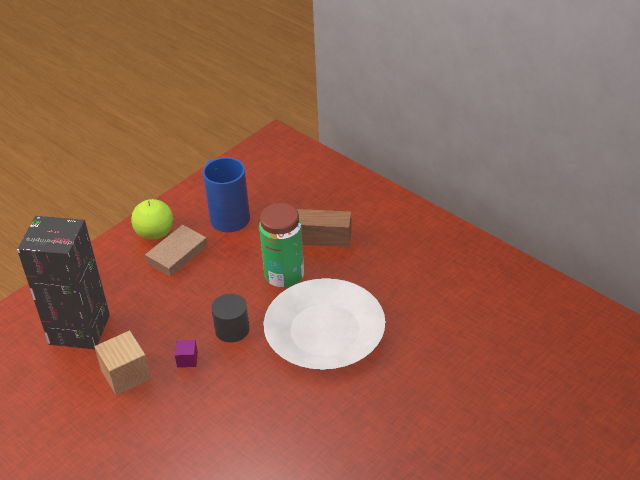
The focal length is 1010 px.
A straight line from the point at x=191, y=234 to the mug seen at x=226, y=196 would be 0.09 metres long.
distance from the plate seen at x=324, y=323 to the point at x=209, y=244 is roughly 0.26 metres
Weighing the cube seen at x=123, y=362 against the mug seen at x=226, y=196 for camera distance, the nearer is the cube.
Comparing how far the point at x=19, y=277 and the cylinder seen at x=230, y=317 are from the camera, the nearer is the cylinder seen at x=230, y=317.
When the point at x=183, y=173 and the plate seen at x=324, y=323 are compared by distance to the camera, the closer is the plate seen at x=324, y=323.
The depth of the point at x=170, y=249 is 1.63 metres.
